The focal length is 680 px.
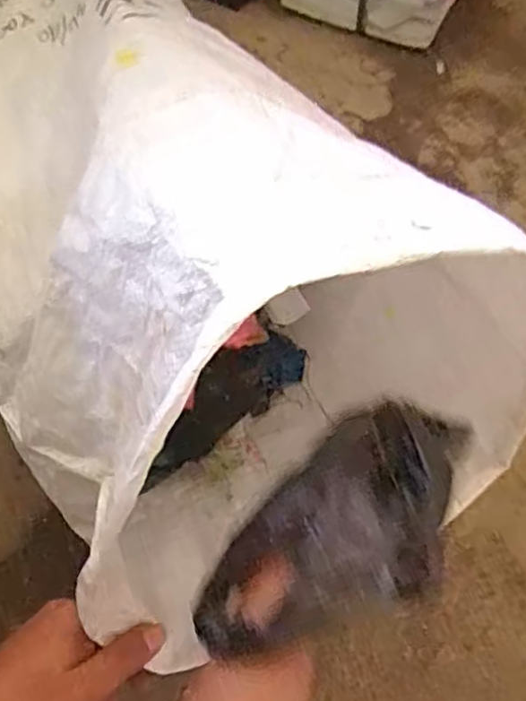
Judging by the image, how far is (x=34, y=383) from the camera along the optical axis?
18.29 inches

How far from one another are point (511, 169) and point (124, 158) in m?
0.622

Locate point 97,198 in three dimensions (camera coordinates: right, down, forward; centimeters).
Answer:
(-10.0, -9.1, 39.1)

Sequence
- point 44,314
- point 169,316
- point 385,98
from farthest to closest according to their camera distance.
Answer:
point 385,98
point 44,314
point 169,316

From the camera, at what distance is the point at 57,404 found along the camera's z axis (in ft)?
1.497

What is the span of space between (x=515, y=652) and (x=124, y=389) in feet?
1.289

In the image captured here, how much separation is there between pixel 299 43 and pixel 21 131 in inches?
22.25

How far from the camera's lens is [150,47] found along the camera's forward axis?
0.474 metres

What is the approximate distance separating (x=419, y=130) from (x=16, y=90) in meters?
0.536

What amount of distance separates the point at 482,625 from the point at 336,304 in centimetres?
29.7

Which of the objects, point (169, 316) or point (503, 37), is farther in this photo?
point (503, 37)

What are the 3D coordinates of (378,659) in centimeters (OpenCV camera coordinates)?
(9.0, 24.7, 56.5)

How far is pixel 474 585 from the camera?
23.91 inches

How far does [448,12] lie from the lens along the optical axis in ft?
3.134

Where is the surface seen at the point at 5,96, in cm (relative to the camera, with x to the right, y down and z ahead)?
(-22.1, -21.7, 55.2)

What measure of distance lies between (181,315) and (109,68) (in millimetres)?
230

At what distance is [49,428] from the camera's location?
46.5cm

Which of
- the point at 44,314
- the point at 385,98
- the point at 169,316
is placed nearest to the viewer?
the point at 169,316

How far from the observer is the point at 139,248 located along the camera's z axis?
364 mm

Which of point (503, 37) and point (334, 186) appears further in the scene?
point (503, 37)

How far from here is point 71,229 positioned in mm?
413

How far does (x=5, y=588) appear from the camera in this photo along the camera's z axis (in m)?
0.561
